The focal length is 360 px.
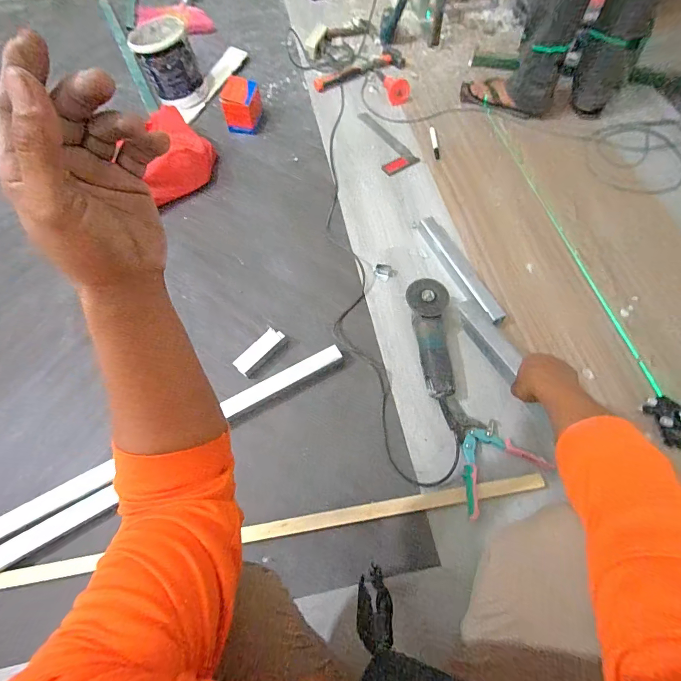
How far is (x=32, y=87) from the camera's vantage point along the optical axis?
0.183 metres

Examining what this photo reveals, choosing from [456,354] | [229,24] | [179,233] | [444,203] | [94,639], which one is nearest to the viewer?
[94,639]

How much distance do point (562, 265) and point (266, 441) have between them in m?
0.860

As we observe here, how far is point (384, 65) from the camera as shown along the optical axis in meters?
1.317

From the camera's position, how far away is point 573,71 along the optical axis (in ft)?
3.766

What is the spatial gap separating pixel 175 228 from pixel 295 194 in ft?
1.165

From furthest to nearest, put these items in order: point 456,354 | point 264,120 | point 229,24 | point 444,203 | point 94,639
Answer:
1. point 229,24
2. point 264,120
3. point 444,203
4. point 456,354
5. point 94,639

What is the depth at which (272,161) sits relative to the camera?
45.18 inches

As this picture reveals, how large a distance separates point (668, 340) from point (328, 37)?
1501mm

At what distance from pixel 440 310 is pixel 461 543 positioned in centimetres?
46.5

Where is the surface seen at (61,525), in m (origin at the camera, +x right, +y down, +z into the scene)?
(-0.563, 0.373, 0.726)

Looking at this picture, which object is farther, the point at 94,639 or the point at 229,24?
the point at 229,24

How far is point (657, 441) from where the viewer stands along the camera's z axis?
733 millimetres

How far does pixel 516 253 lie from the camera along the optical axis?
987 millimetres

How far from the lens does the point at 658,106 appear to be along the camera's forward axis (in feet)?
3.984

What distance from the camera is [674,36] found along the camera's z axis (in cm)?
133.2

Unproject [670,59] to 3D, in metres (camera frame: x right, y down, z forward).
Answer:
(1.216, -1.035, 1.362)

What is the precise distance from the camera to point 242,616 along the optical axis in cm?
37.9

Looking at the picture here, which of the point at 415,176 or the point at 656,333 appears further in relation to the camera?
the point at 415,176

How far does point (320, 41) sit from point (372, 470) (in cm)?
153.5

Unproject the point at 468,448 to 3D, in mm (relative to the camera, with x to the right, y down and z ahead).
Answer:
(257, 217, 732)

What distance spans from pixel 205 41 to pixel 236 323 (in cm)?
118.8

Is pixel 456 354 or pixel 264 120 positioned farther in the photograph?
pixel 264 120
